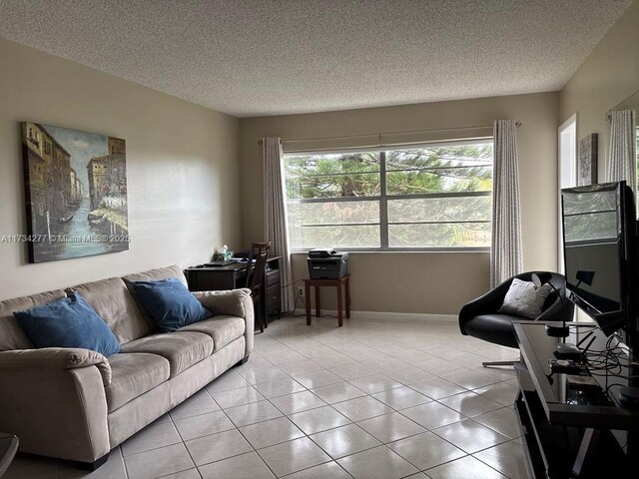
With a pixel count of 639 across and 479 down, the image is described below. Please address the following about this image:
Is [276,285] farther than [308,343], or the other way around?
[276,285]

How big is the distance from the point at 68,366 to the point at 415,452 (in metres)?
1.86

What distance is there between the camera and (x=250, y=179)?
6.12m

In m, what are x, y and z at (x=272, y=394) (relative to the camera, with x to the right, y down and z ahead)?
(-0.34, 1.13, 3.45)

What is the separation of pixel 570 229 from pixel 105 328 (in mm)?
2877

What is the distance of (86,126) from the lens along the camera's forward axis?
3.71 m

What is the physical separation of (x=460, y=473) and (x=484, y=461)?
7.4 inches

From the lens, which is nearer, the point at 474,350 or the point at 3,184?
the point at 3,184

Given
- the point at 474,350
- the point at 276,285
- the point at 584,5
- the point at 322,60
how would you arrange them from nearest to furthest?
the point at 584,5
the point at 322,60
the point at 474,350
the point at 276,285

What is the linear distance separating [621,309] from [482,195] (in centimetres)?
362

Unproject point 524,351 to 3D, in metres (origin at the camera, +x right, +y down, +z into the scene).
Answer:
(0.98, 0.54, 2.28)

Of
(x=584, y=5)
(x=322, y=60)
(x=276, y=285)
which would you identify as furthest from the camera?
(x=276, y=285)

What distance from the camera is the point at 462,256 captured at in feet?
17.7

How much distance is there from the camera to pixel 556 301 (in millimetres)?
3611

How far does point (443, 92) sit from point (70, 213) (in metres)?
3.64

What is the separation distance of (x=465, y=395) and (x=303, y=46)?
8.92ft

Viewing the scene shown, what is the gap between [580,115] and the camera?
4070mm

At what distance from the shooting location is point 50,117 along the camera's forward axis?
3.40 m

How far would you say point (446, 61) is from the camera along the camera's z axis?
150 inches

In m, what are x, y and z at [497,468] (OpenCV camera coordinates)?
(0.89, 1.15, 2.39)

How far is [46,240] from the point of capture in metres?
3.31

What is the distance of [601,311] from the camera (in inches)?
81.6

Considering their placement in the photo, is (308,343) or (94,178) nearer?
(94,178)
